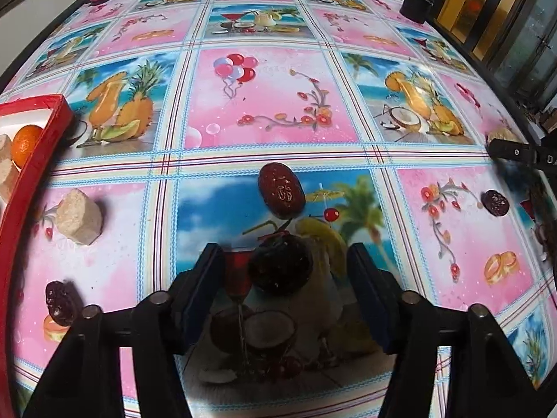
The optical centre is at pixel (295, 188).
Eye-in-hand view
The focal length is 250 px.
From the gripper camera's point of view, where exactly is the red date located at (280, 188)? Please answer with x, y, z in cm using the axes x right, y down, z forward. (-0.2, 0.3, 13.2)
